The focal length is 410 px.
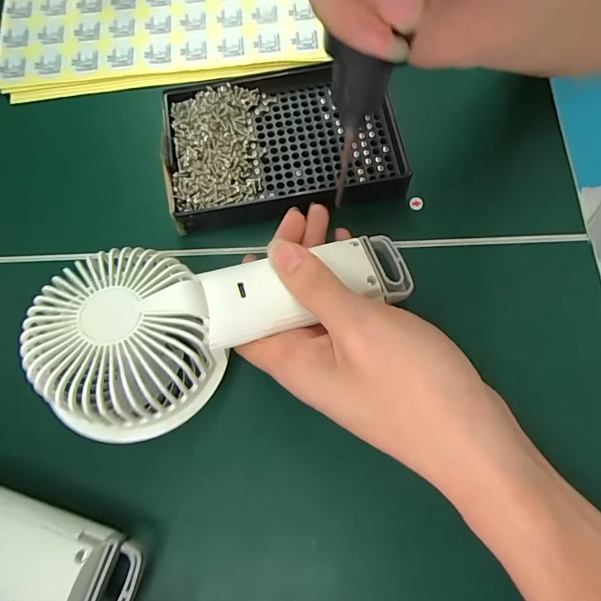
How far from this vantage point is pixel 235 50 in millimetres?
287

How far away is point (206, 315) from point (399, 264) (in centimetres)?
10.3

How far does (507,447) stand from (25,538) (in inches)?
8.00

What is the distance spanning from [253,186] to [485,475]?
0.188 meters

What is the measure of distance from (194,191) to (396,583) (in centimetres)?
24.4

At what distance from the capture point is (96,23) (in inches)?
11.70

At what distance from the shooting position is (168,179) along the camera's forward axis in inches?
9.44

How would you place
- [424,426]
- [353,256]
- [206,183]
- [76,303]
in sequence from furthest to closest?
[206,183]
[353,256]
[76,303]
[424,426]

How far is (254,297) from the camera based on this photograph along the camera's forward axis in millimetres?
193

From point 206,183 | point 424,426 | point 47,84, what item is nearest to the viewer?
point 424,426

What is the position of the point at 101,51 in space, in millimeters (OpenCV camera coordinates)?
(-140, -175, 289)

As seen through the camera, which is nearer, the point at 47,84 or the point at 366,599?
the point at 366,599

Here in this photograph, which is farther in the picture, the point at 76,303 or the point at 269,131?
the point at 269,131

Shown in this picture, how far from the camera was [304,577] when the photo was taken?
215 mm

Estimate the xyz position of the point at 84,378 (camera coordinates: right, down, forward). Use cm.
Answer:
(-8.8, 3.2, 16.8)

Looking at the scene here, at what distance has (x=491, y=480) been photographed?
0.141m

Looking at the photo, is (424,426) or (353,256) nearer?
(424,426)

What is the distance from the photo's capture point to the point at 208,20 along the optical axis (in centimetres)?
29.5

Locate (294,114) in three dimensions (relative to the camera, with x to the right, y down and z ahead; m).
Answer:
(-0.004, -0.118, 0.260)

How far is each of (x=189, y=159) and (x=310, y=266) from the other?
0.116 m

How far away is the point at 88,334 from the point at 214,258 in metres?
0.093

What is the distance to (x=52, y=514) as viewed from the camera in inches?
7.52

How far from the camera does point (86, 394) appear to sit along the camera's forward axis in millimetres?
165
